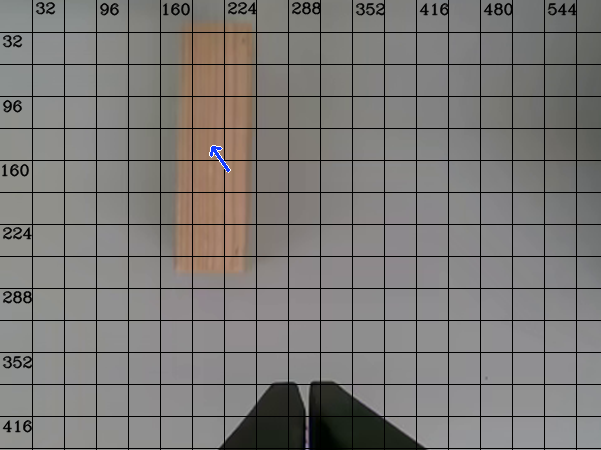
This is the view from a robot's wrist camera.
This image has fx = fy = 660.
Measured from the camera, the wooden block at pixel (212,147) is 32.3 centimeters away.
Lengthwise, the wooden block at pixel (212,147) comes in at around 12.2 centimeters.
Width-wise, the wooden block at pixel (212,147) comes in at 3.6 centimeters.
